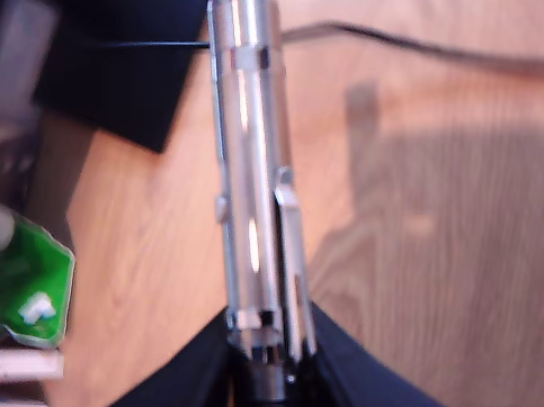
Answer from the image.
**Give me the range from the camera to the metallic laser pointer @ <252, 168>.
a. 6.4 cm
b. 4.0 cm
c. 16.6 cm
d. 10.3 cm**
d

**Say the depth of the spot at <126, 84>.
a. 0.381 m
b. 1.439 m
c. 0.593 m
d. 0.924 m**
a

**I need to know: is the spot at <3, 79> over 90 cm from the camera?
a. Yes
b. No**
b

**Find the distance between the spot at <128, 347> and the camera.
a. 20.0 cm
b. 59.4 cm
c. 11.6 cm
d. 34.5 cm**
d

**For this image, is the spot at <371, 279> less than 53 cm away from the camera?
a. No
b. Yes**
b

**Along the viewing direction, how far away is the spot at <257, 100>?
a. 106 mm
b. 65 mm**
a

